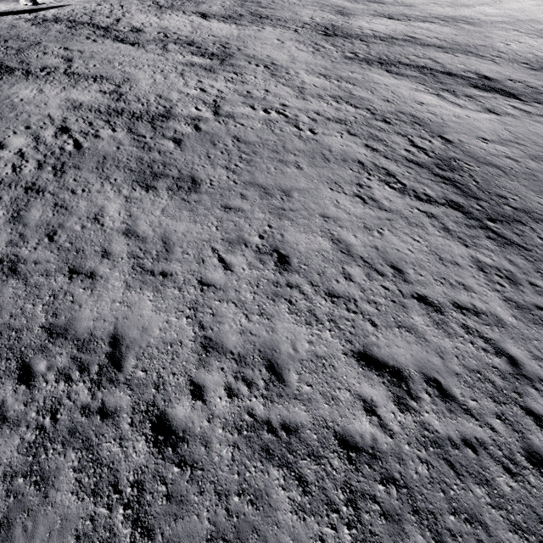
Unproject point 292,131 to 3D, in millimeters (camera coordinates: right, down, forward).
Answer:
(1276, -8570, 16672)

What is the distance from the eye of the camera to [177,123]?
1639cm

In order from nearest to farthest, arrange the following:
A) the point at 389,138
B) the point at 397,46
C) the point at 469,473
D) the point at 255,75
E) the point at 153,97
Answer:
1. the point at 469,473
2. the point at 389,138
3. the point at 153,97
4. the point at 255,75
5. the point at 397,46

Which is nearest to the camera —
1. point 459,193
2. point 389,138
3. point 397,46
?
point 459,193

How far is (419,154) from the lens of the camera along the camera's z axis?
15789 mm

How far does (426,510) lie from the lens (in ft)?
17.1

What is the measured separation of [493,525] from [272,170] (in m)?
13.6

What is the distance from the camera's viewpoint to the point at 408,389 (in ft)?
22.4

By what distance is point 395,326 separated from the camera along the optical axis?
8.07 metres

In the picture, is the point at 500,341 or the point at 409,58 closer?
the point at 500,341

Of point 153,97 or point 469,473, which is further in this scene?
point 153,97

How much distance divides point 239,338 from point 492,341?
24.1ft

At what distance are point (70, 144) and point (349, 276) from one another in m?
15.3

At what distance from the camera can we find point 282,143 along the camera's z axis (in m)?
15.6

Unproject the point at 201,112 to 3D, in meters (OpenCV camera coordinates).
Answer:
(-4.56, -10.37, 17.70)

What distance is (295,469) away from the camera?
556cm

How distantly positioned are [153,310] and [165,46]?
3283 cm

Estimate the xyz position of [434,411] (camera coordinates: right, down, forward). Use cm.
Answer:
(393, 336, 653)

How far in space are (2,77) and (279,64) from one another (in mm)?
22147

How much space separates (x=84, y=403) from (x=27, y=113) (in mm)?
18526

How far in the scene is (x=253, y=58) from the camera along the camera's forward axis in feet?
90.2

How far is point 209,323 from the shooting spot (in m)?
7.74

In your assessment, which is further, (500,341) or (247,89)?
(247,89)
